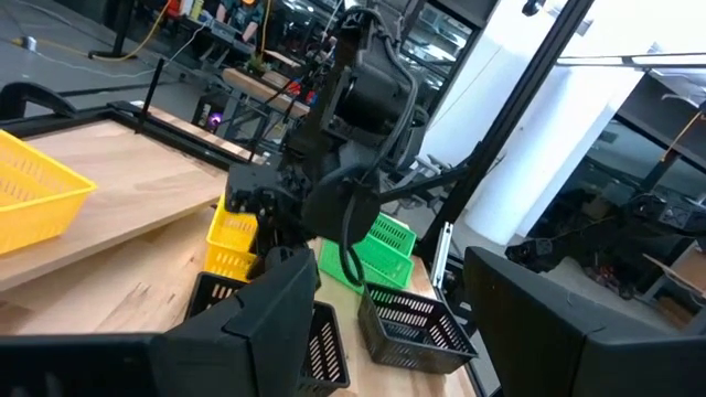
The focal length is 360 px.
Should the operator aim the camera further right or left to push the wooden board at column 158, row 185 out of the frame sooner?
right
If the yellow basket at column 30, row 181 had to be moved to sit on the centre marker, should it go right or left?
right
